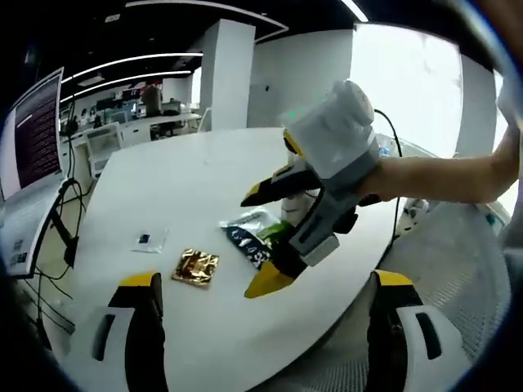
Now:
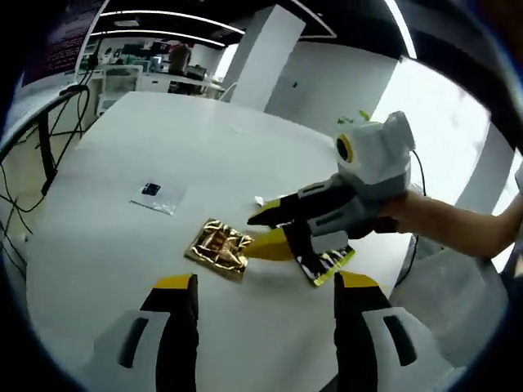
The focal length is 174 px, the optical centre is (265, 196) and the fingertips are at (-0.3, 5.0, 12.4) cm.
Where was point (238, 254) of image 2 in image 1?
[207, 270]
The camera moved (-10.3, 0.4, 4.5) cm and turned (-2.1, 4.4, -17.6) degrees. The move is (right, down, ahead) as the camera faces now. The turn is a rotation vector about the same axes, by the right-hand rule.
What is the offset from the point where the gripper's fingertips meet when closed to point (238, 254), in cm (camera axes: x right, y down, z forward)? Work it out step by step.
Match in image 1: (207, 270)
Lens distortion: too large to triangulate
Depth ≈ 18.2 cm
Right of the camera ≈ -2.9 cm
Down from the camera ≈ 6.4 cm
Offset = (right, down, depth) − fingertips = (-2.9, 6.4, 18.2) − (-0.3, 5.0, 12.4) = (-2.6, 1.4, 5.8) cm
Between the fingers? no
